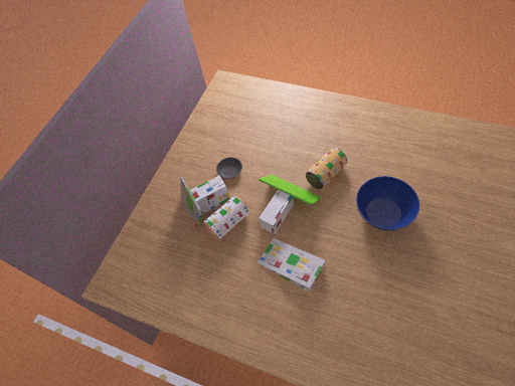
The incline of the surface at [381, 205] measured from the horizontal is 0°.
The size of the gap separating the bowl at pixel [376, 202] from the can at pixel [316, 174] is 9.2 cm.
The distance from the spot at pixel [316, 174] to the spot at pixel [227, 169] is 28.7 cm.
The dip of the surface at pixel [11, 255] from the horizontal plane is 90°.
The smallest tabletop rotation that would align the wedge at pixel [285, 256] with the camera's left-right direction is 33°.
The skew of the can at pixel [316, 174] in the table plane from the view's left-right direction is 46°.
